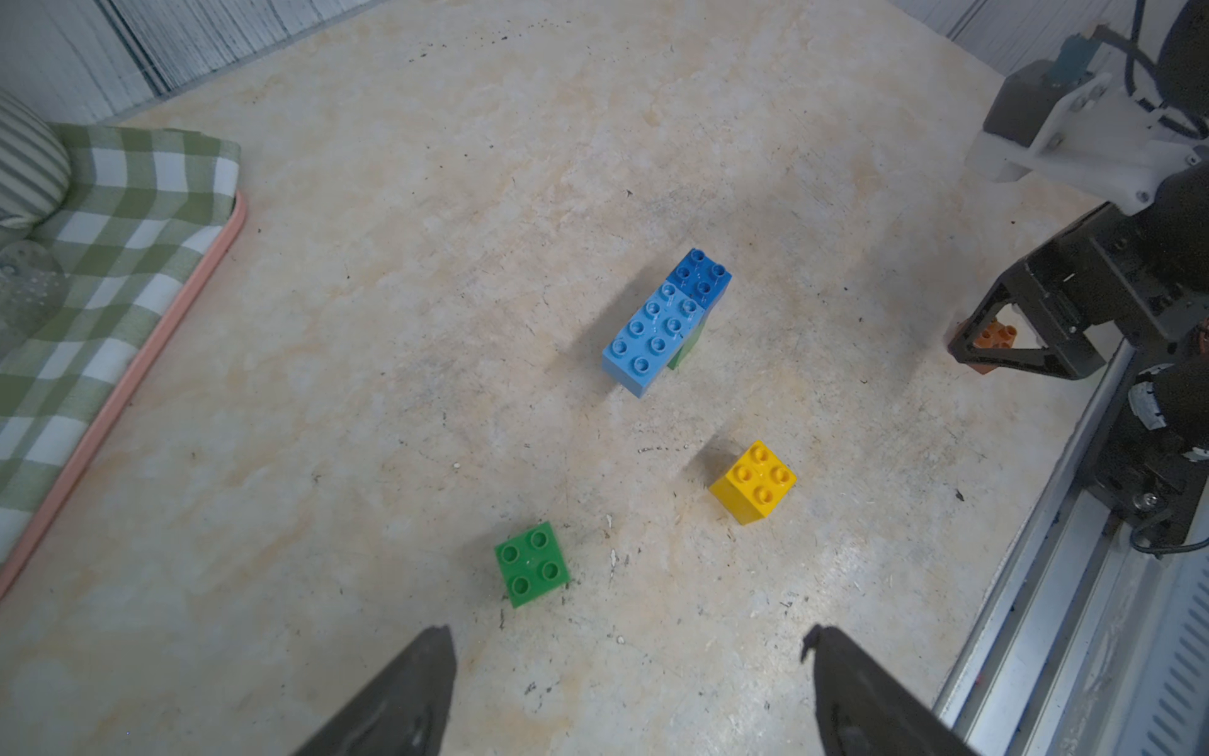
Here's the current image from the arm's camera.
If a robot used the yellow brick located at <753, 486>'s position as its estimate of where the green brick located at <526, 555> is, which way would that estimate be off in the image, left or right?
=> Right.
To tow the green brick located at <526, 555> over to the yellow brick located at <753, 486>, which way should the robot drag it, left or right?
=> Right.
